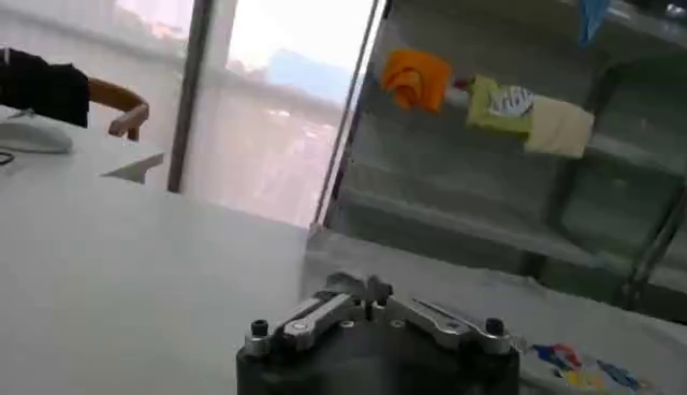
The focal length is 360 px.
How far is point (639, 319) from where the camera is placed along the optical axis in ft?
1.88

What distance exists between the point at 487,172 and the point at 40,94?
1.73 metres

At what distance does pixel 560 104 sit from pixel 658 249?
517mm

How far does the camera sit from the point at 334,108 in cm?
156.8

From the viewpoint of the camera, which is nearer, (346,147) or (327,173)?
(346,147)

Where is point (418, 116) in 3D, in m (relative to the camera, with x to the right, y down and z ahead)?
(0.287, -0.334, 1.382)

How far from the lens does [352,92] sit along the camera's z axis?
4.875 ft

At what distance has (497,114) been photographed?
1.01m

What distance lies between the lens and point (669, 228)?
1.02m

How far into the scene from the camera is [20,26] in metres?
1.51

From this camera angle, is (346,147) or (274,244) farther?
(346,147)

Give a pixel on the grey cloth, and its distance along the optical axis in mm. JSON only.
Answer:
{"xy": [462, 284], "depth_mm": 494}

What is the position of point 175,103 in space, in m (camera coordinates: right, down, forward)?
(-0.768, -0.447, 1.600)

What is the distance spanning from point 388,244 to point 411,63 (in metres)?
0.77

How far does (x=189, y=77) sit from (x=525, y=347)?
5.332ft

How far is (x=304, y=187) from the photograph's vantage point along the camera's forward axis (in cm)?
167.5

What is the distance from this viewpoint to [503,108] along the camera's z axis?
101.4cm
